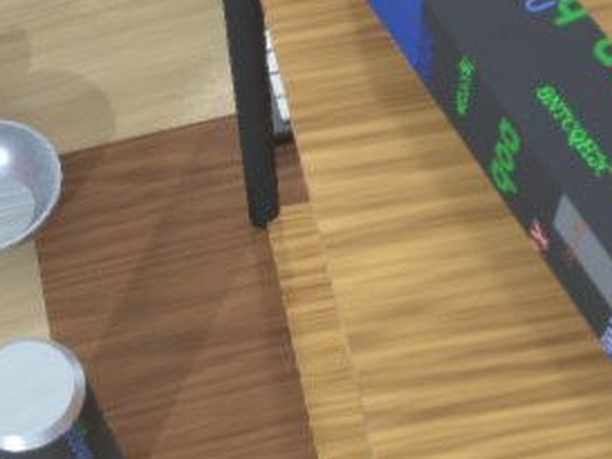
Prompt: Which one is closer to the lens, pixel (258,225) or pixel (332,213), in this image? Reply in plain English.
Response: Pixel (332,213), it seems.

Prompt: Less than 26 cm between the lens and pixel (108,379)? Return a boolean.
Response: false

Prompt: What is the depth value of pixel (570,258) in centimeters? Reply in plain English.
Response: It's 33.1 cm away.

